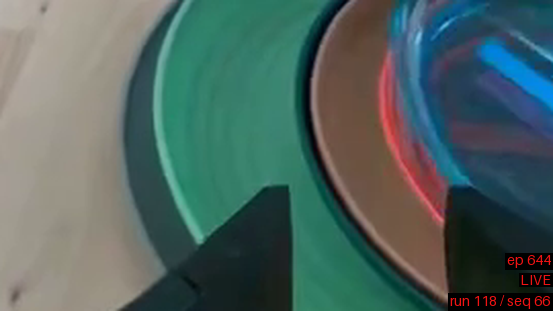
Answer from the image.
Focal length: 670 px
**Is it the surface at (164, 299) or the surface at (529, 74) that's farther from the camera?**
The surface at (529, 74).

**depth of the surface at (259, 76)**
262mm.

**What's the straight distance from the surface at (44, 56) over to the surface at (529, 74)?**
208mm.

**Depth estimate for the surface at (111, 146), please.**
273mm.

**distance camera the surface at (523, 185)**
224mm.

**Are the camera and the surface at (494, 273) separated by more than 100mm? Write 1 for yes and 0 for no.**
0

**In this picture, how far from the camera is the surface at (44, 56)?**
301mm.

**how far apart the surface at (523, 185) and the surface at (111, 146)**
159mm.

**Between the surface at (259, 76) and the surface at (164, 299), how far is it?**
198mm.

